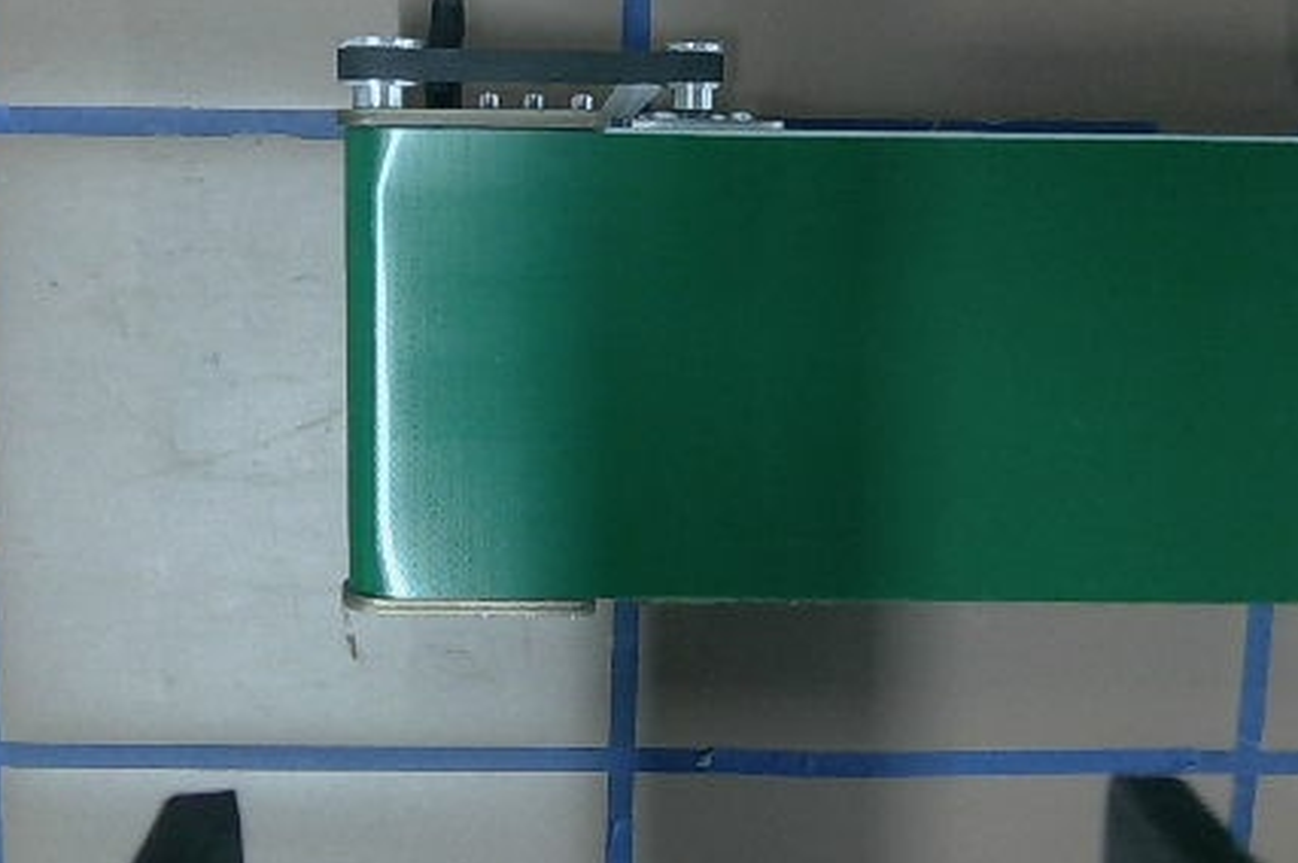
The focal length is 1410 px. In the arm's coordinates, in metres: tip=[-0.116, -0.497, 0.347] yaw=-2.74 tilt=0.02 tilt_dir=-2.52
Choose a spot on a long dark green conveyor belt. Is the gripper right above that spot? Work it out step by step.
Long dark green conveyor belt: pixel (703, 363)
Going straight down, the gripper lands at: (578, 396)
Error right in the picture ≈ 0.040 m
Error up in the picture ≈ 0.009 m
Picture right, in the arm's axes = (cos(yaw), sin(yaw)) = (cos(-2.74), sin(-2.74)) = (-0.920, -0.391)
Picture up, in the arm's axes = (-sin(yaw), cos(yaw)) = (0.391, -0.920)
Move = error right × picture right + error up × picture up = 0.040 × (-0.920, -0.391) + 0.009 × (0.391, -0.920) = (-0.033, -0.024) m
Target = tip + move = (-0.116, -0.497) + (-0.033, -0.024) = (-0.149, -0.521) m
Distance to move = √((-0.033)² + (-0.024)²) = 0.041 m
Lined up (within 0.02 m)? 0.041 ≥ 0.02, so no
